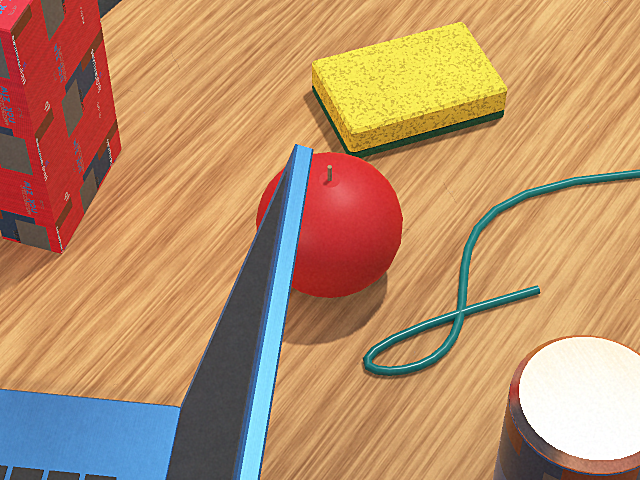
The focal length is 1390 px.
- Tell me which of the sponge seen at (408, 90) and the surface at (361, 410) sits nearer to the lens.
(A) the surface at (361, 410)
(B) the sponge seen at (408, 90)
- A
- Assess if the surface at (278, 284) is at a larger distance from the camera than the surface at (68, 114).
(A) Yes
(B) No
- B
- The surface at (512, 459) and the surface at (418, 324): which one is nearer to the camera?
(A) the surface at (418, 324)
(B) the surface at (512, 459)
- B
